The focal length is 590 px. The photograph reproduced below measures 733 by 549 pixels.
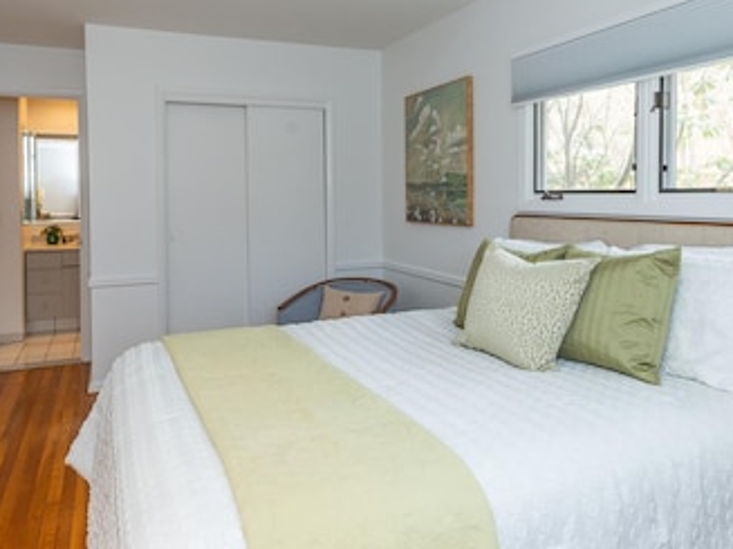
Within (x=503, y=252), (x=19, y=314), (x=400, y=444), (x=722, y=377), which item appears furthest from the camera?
(x=19, y=314)

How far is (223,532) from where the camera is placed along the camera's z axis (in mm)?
1101

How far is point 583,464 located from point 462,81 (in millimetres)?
2591

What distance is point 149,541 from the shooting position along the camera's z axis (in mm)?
1100

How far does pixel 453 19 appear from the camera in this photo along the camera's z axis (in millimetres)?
3507

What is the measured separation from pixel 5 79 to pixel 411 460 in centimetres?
418

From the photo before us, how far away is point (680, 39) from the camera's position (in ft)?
7.29

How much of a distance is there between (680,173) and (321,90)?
264 cm

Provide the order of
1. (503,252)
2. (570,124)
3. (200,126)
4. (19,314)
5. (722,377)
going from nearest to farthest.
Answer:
(722,377) < (503,252) < (570,124) < (200,126) < (19,314)

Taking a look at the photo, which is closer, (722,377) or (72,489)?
(722,377)

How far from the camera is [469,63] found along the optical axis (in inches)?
134

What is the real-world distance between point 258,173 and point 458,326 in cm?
230

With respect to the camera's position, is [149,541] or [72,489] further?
[72,489]

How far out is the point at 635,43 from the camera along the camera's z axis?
2392 millimetres

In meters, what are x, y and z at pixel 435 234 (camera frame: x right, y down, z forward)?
(0.44, -0.29, 3.88)

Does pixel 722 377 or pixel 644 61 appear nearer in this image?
pixel 722 377

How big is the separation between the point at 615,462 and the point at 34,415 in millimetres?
3264

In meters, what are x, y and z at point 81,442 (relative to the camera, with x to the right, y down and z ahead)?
(-1.09, 0.62, 2.27)

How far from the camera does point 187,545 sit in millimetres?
1070

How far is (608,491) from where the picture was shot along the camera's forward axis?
4.55ft

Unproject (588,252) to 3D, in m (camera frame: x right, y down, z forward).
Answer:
(0.81, -0.10, 2.24)

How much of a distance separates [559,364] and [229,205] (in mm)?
2834

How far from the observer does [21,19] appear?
3.36 metres
